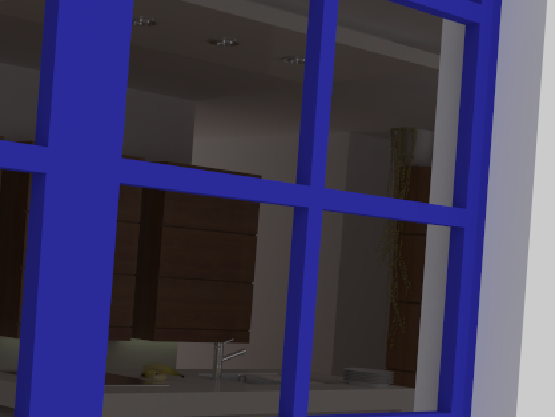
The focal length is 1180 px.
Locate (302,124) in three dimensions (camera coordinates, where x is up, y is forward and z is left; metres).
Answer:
(0.12, 1.75, -0.04)

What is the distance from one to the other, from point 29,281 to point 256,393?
377 cm

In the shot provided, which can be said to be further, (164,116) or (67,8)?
(164,116)

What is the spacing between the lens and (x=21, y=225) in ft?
23.1

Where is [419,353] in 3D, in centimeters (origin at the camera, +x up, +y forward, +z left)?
(-25, 211, -25)

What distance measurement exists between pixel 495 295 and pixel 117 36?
2.83 ft

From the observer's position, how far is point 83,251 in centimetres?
142

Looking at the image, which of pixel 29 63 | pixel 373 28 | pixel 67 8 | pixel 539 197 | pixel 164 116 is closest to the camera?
pixel 67 8

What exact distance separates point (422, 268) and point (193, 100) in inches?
91.8

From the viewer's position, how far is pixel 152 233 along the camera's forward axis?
7.87m

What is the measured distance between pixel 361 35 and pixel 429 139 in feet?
5.73

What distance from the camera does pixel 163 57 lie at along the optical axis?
681 cm

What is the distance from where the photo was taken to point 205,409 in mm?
4873

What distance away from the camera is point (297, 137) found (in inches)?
399

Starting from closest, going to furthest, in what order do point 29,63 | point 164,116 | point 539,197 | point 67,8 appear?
point 67,8 → point 539,197 → point 29,63 → point 164,116

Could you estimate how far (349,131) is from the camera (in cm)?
971

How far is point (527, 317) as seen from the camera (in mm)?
1987

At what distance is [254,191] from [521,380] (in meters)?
0.62

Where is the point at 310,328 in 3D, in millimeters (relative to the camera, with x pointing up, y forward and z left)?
(-174, 1730, -47)

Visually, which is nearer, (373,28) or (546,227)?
(546,227)

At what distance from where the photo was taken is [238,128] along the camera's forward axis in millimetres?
9980

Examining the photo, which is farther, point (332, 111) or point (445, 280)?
point (332, 111)

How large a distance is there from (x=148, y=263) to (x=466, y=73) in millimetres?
5989
